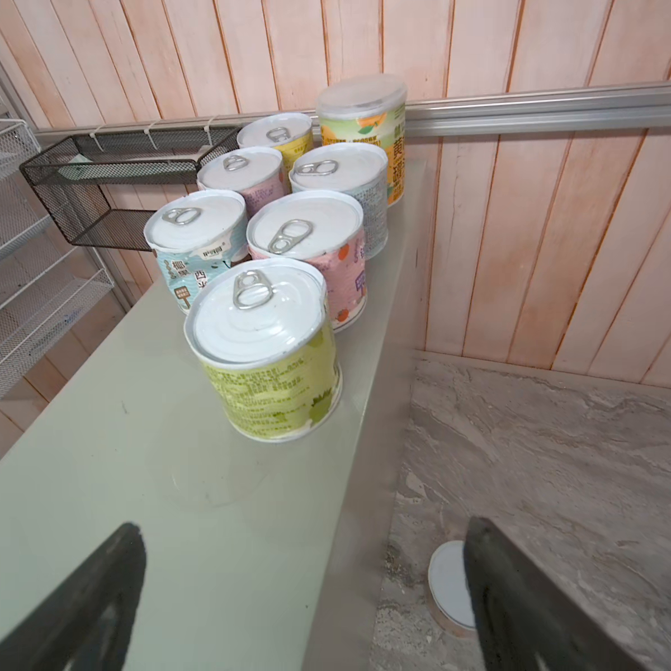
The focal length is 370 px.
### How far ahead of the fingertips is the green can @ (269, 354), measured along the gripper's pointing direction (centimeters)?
8.4cm

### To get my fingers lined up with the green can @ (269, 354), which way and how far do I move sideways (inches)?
left by 0.4in

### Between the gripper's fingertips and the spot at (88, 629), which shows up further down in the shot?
the spot at (88, 629)

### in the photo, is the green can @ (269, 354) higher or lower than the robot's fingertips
higher

